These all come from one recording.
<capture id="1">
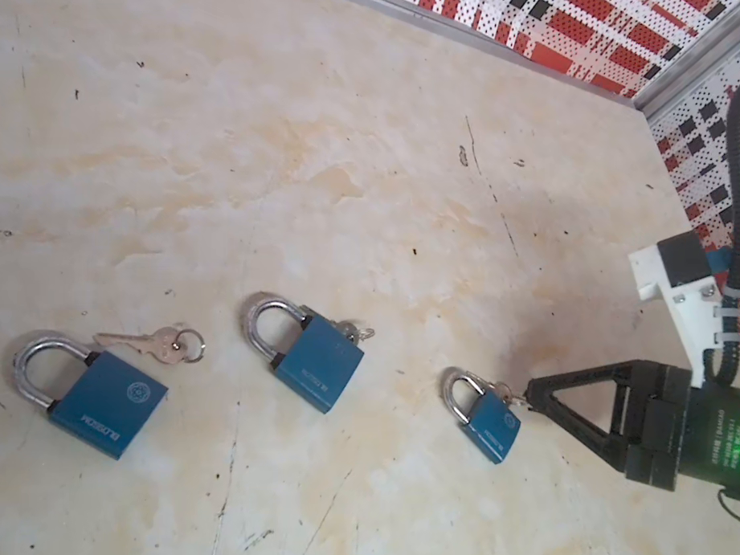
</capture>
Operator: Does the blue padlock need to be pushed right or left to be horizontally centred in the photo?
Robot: right
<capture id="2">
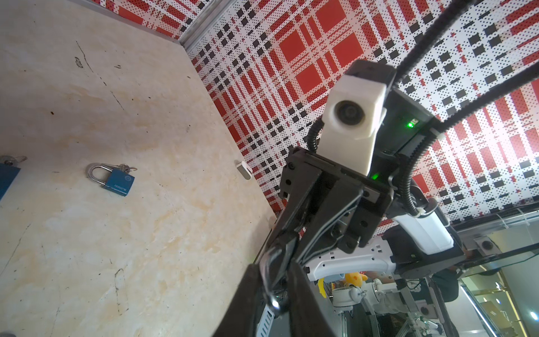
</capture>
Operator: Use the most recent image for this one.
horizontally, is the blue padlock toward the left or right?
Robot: left
